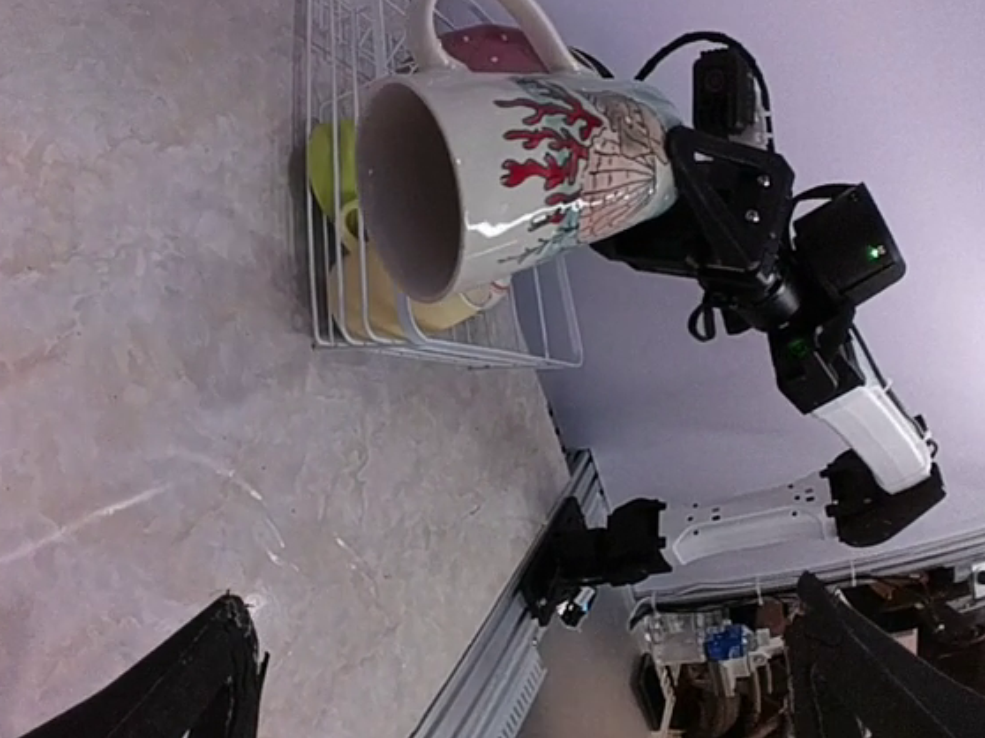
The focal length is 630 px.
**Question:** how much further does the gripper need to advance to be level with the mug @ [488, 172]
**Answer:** 15.1 cm

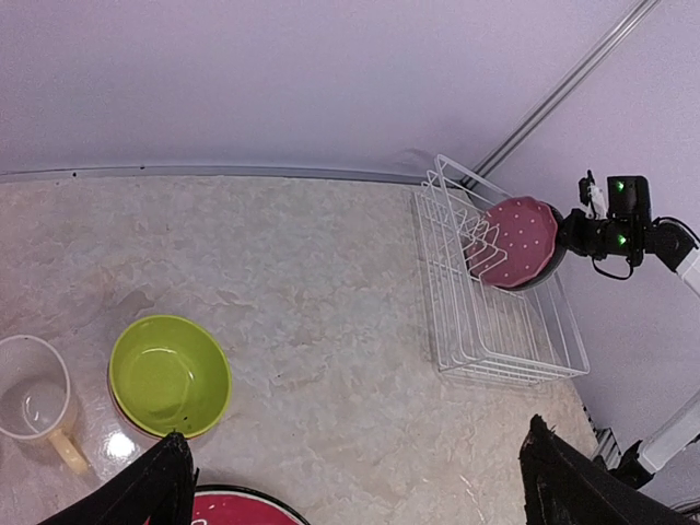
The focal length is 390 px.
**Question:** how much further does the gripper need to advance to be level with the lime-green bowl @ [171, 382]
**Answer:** 18.6 cm

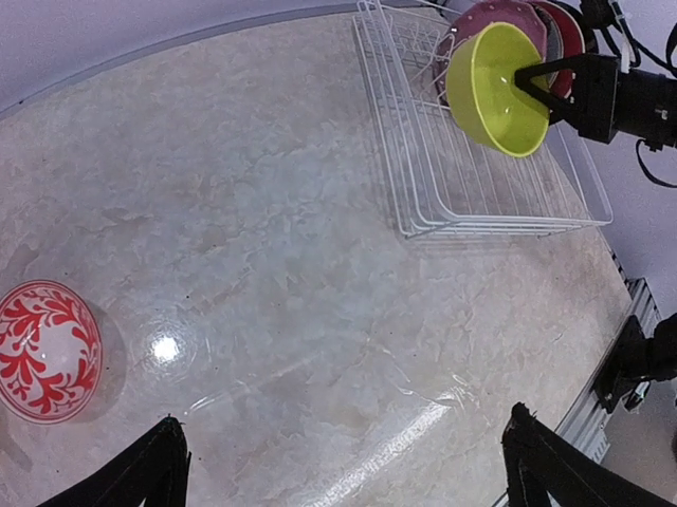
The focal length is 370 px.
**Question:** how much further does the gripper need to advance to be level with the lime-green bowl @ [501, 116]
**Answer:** 26.8 cm

